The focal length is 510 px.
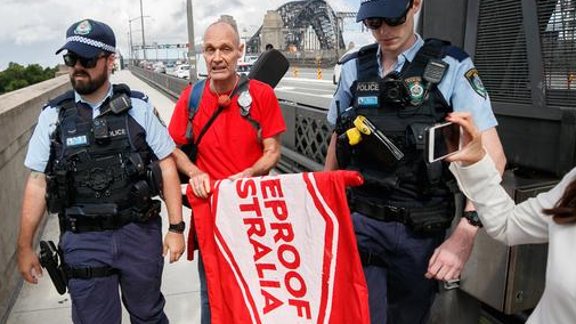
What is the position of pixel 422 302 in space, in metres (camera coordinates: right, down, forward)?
(0.69, 0.72, 2.64)

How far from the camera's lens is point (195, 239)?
10.8ft

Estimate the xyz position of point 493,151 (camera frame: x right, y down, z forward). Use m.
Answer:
(0.89, -0.05, 2.25)

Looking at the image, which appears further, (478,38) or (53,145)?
(478,38)

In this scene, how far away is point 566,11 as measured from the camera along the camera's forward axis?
11.8ft

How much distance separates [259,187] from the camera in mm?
2409

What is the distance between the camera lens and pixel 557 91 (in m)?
3.65

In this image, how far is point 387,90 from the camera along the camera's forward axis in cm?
238

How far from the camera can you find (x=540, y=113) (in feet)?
12.1

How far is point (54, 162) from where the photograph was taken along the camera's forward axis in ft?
8.90

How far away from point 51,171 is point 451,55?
7.07ft

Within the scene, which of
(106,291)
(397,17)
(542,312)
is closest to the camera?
(542,312)

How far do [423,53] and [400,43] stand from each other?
11cm

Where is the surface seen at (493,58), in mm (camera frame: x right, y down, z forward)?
(1647, -830, 4161)

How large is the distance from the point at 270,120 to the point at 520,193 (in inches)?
59.8

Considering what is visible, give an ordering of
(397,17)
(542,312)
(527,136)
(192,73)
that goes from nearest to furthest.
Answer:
(542,312) < (397,17) < (527,136) < (192,73)

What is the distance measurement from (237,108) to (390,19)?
1183 mm

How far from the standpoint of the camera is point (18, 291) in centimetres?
448

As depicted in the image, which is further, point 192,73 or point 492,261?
point 192,73

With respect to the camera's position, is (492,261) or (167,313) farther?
(167,313)

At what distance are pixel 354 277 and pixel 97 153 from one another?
1504mm

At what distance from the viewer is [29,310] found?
13.6ft

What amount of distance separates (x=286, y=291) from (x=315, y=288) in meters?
0.15
